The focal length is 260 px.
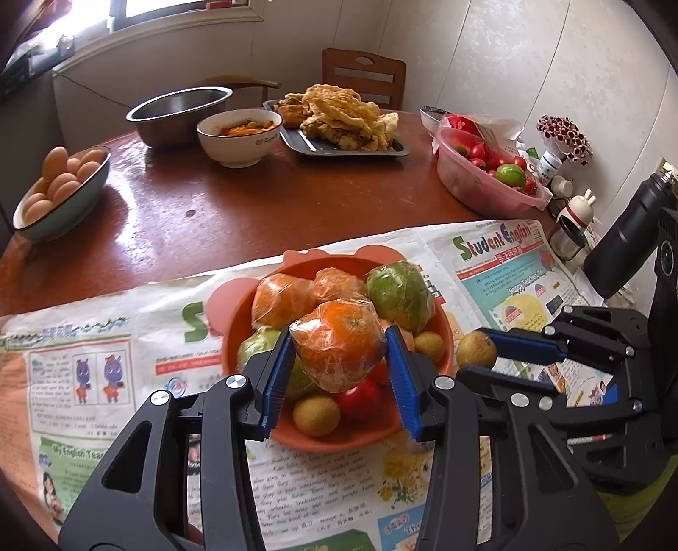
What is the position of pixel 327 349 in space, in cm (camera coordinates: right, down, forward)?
(-0.5, 3.2, 10.4)

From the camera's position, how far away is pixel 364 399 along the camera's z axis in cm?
13.9

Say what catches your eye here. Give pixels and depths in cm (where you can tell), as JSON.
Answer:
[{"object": "orange bowl", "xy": [339, 436], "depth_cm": 13.0}, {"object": "steel basin", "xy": [178, 110]}, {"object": "wrapped green fruit", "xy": [401, 294], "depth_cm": 16.6}, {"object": "plastic-wrapped orange", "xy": [339, 343], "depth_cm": 10.5}, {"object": "white bowl", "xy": [239, 138], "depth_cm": 25.3}, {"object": "red-brown table", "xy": [211, 211], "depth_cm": 25.0}]

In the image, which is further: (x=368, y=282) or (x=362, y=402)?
(x=368, y=282)

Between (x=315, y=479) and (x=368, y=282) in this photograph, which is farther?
(x=368, y=282)

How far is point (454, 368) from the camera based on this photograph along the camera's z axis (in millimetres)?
185

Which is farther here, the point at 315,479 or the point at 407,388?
the point at 315,479

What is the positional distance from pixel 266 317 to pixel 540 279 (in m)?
0.347

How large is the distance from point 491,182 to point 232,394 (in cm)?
34.1

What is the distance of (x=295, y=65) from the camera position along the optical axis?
35.21 inches

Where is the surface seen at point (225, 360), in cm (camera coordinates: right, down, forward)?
(-6.6, 5.2, 13.5)

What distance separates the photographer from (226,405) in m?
0.065

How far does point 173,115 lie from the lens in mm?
256

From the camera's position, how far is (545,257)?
31.7cm

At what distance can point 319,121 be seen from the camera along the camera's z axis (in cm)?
38.1

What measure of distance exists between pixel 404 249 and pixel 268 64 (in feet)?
3.635

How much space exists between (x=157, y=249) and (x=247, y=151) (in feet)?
0.511

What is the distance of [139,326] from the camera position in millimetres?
153
